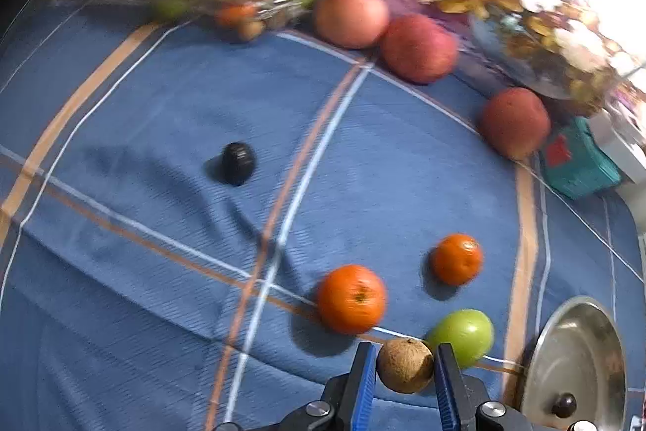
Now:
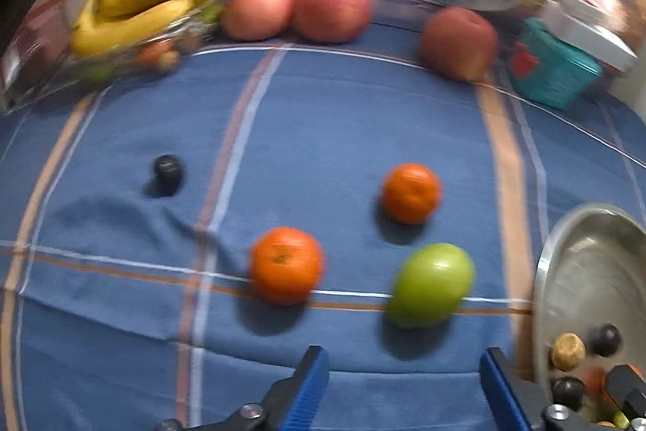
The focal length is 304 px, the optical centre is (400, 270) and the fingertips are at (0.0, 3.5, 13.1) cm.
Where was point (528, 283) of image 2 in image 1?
[520, 350]
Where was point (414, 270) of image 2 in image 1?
[452, 328]
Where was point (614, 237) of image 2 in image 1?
[590, 325]
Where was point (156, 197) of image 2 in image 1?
[218, 182]
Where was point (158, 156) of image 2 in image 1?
[231, 140]
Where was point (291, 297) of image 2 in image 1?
[355, 330]
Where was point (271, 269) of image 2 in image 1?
[348, 304]
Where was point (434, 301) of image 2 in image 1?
[461, 357]
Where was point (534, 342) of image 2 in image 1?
[522, 399]
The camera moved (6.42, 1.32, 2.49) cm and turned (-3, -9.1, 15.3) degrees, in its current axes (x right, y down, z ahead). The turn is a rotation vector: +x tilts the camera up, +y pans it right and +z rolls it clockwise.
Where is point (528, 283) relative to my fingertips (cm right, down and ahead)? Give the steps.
In image 1: (520, 350)
Lens distortion: too large to triangulate
Depth by eye ~ 20.5 cm
Right of the camera ~ 9.2 cm
Down from the camera ~ 0.9 cm
Offset = (right, down, depth) - fingertips = (9.2, 0.9, 20.5) - (0.0, 3.5, 13.1) = (9.2, -2.6, 7.4) cm
Between the fingers? no
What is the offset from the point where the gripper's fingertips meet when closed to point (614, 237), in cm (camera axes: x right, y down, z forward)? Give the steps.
In image 1: (590, 325)
Lens distortion: noticeable, but triangulation still works here
Corrected for the turn = (590, 325) rotated by (3, 9.1, -15.3) degrees = (671, 250)
Parallax in x = 671 - 614 = 57 px
Pixels from centre = 671 - 400 = 271 px
Depth = (focal length * move right - pixels from centre * move ahead) / parallax = (304 * 6.42 - 271 * 2.49) / 57 = (1951.68 - 674.79) / 57 = 1276.89 / 57 = 22.4 cm
Right of the camera ~ 19.2 cm
Down from the camera ~ -3.0 cm
Offset = (right, down, depth) - fingertips = (19.2, -3.0, 22.4) - (0.0, 3.5, 13.1) = (19.2, -6.5, 9.3) cm
Between the fingers? no
